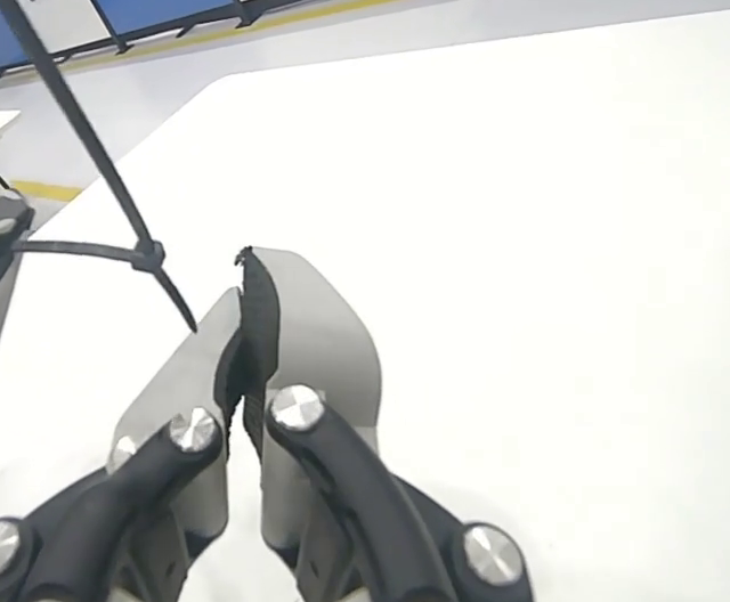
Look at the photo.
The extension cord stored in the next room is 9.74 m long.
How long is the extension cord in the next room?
The extension cord in the next room is 9.74 m long.
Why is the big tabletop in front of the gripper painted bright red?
It's white, not red.
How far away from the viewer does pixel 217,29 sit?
about 276.7cm
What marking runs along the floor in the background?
A yellow stripe
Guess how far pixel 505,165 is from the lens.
about 34.5cm
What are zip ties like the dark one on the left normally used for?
They are normally used to bundle or fasten things together, such as cables.
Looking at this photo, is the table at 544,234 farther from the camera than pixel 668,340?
yes
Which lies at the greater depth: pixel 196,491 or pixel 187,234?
pixel 187,234
